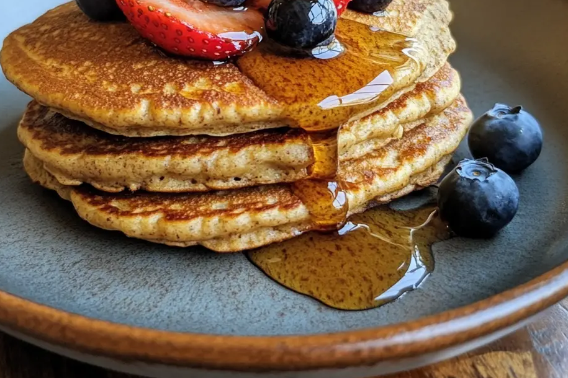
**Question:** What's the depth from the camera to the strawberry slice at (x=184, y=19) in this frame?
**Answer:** 23.4 cm

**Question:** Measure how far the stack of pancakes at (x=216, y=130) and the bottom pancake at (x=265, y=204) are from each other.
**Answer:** 2.0 cm

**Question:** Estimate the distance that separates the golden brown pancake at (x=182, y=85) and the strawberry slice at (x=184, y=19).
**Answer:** 1.5 cm

